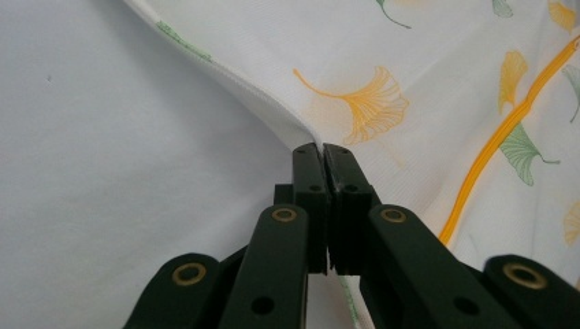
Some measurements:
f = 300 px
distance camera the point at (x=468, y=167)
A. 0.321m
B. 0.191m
B
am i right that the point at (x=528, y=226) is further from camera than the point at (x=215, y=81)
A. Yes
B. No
A
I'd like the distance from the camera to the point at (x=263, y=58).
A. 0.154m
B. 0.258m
A
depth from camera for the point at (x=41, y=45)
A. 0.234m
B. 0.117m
B
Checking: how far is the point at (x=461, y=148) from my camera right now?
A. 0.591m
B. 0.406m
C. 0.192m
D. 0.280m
C
